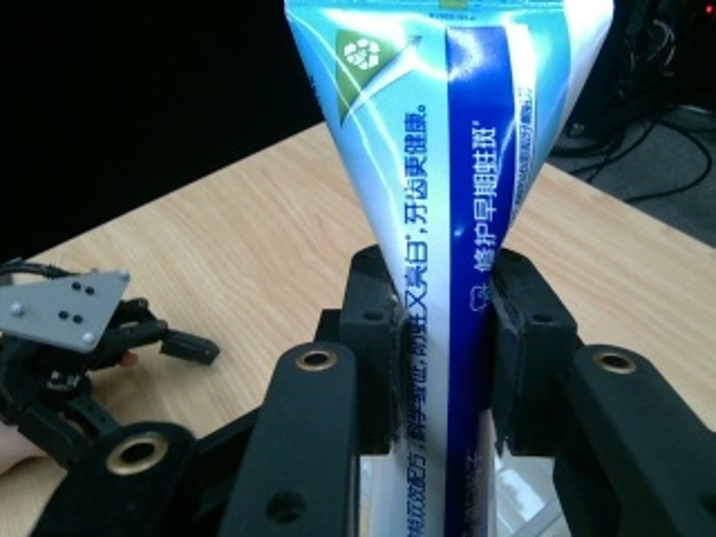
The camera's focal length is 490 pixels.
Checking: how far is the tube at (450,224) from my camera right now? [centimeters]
8.1 cm

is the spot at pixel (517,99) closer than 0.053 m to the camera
no

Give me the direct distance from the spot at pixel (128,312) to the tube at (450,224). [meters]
0.335 m

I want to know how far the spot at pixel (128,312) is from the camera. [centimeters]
36.1 cm

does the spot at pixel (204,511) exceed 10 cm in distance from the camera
no

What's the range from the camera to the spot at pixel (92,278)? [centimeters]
29.7 cm

